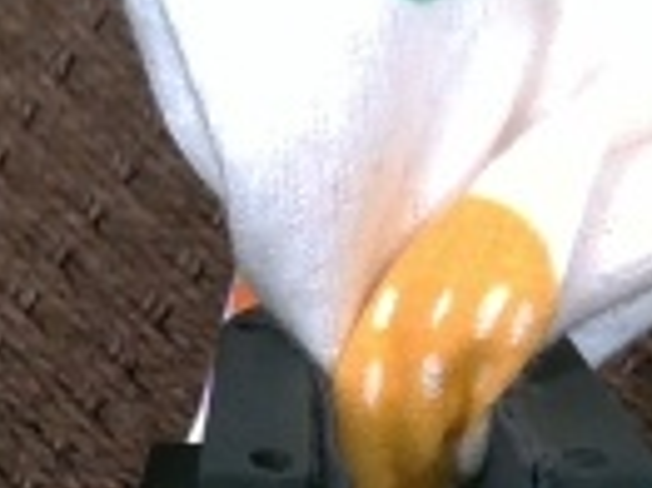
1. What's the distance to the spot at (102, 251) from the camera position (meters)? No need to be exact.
Depth: 0.22 meters.
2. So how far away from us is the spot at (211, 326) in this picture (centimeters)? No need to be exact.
It's about 22 centimeters away.
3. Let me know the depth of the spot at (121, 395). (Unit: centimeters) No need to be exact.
That's 22 centimeters.
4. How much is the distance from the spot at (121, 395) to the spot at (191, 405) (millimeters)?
About 15 millimeters.
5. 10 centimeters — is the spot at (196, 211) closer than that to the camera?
No.
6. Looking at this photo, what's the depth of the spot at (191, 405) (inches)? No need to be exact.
Estimated at 8 inches.
